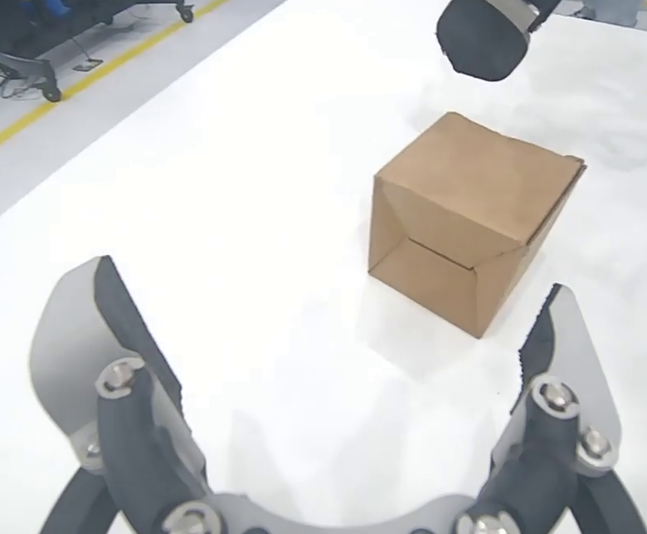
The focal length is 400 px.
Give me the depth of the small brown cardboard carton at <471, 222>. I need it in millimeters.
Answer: around 179mm
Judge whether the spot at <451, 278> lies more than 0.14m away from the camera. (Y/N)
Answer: Y
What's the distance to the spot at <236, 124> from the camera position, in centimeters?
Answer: around 38.5cm
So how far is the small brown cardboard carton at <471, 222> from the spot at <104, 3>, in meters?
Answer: around 2.725m
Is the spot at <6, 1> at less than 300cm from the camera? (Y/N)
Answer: Y
